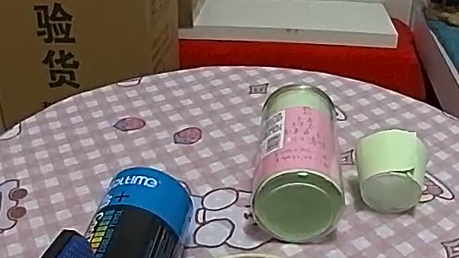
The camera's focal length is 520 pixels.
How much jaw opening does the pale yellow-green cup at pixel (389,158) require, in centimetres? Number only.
5.4
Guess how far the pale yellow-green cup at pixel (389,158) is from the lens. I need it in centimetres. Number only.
39.9
